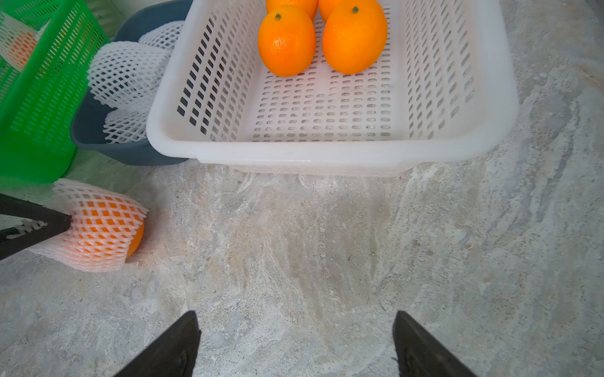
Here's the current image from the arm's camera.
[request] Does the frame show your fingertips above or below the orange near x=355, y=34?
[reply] The fingertips appear below the orange near x=355, y=34 in the frame.
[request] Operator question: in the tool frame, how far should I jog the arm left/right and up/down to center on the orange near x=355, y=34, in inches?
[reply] The gripper should go 2.7 inches right and 5.4 inches up.
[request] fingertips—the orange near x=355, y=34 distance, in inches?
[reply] Close to 10.8 inches.
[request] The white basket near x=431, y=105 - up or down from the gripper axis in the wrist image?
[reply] Up, as the camera sees it.
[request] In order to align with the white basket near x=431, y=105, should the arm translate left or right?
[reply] For the white basket near x=431, y=105, it's right.
